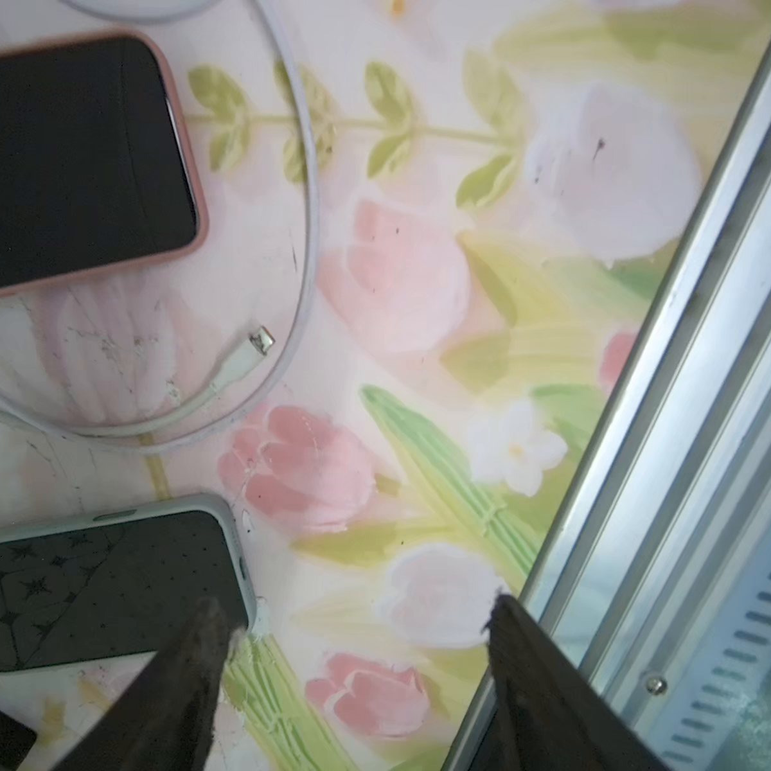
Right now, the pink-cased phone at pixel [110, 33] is 7.5 inches from the gripper tips.
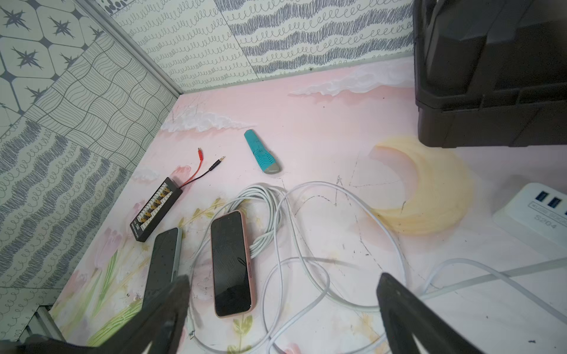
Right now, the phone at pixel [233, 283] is 10.1 inches from the gripper tips.
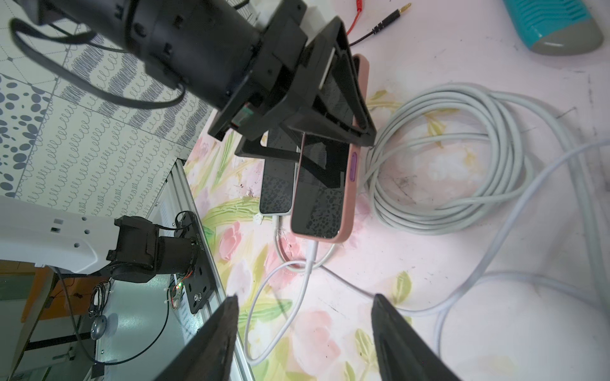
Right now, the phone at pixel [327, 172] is 4.2 inches from the gripper tips.
